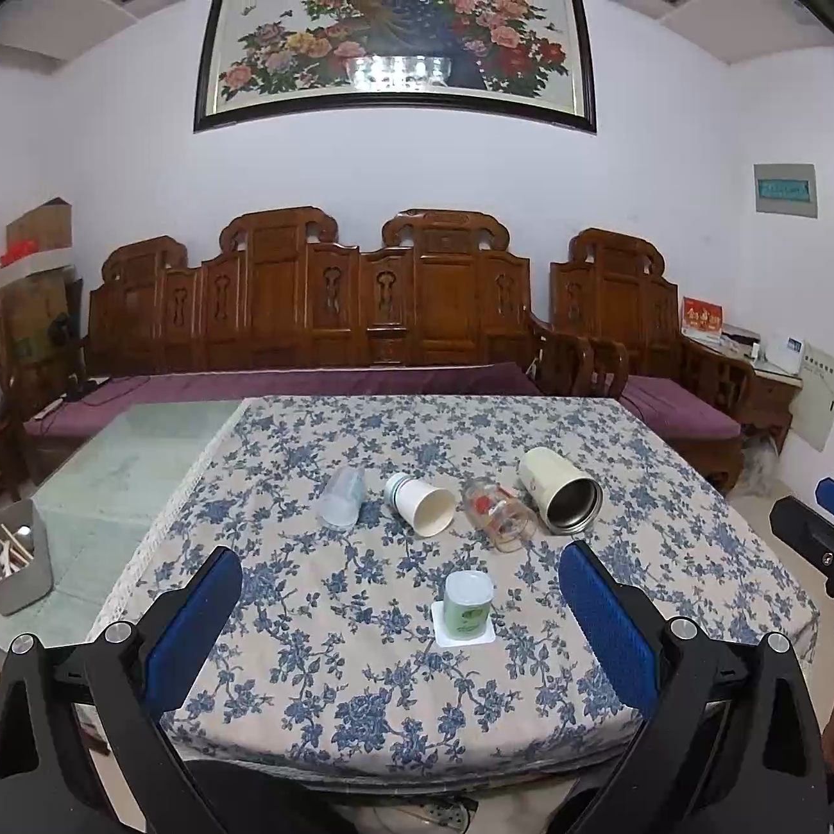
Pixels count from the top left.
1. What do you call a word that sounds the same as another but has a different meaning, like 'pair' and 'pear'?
A word like that is called a homophone.
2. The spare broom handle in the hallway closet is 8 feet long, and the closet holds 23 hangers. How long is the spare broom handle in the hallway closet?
The spare broom handle is 8 feet long.
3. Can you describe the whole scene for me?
A room with white walls has carved wooden seats with purple cushions behind a table covered in a patterned cloth. Several cups and containers are on the table, most lying on their sides and one standing upright. Two black gripper arms with blue pads reach in from the bottom of the view.
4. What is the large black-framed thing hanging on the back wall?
A picture of flowers
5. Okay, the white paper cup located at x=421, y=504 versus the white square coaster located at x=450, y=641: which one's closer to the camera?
the white square coaster
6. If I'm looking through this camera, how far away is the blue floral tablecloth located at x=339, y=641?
14.3 in
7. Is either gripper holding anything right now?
No, nothing
